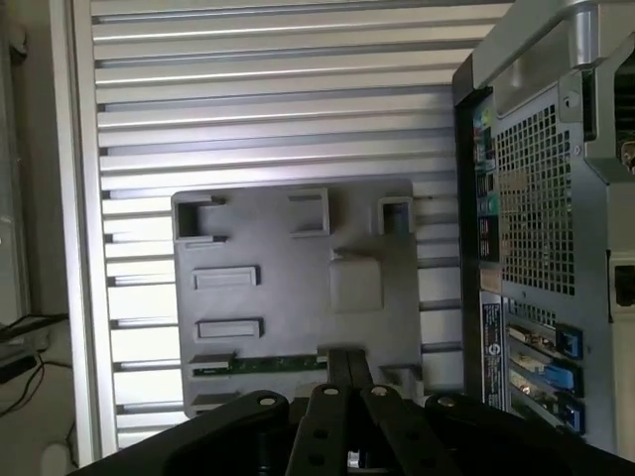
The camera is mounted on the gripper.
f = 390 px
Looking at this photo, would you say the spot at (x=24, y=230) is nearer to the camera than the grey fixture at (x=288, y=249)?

No

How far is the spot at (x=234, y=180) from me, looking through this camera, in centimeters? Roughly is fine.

36 cm.

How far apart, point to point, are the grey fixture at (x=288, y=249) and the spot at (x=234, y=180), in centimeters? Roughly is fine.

8 cm

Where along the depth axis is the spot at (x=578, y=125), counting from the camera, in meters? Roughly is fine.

Approximately 0.20 m.

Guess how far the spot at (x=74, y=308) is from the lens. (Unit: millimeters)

It's roughly 357 mm from the lens.

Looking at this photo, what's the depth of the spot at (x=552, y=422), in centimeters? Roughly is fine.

26 cm from the camera.

